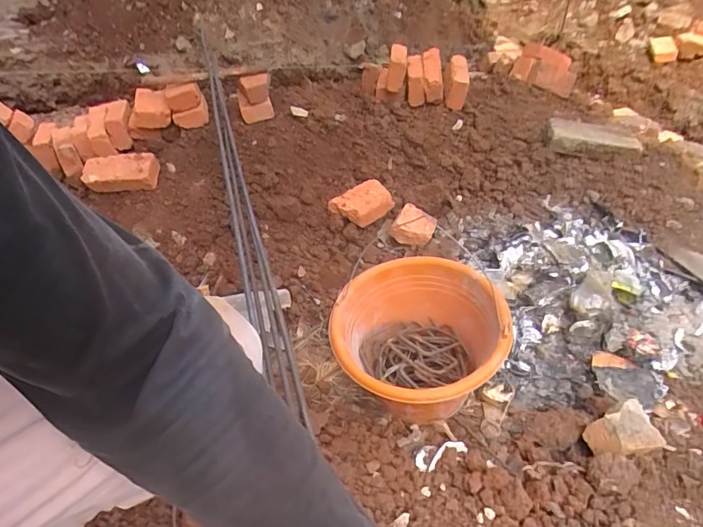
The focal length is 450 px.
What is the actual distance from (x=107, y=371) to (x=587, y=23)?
2.15 m

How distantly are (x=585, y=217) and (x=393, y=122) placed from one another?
48.9 cm

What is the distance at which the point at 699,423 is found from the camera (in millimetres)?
672

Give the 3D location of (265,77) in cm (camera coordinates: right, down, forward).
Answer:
(-19.7, -42.6, 102.5)

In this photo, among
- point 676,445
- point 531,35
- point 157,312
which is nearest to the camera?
point 157,312

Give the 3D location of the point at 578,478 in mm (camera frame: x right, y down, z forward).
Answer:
(295, 280, 581)

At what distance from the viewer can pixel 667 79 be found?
5.243ft

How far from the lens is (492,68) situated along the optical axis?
1393 millimetres

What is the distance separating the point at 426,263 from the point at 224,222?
465 mm

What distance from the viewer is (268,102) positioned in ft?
3.47

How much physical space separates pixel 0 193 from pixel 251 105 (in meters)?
0.94

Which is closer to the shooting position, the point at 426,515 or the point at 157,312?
the point at 157,312

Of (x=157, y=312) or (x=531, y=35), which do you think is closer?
(x=157, y=312)

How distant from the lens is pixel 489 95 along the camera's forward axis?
1.18 m

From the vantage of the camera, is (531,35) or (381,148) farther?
(531,35)

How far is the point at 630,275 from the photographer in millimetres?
854

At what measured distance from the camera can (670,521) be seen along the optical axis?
556mm

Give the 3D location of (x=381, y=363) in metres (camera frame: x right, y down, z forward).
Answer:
(0.048, 0.161, 0.721)

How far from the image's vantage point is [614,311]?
30.83 inches

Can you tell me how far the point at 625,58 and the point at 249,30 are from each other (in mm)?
1383

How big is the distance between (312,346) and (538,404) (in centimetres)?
38.9

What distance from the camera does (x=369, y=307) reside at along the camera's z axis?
731 mm

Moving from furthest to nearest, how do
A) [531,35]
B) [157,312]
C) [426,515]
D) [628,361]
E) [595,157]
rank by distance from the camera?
1. [531,35]
2. [595,157]
3. [628,361]
4. [426,515]
5. [157,312]
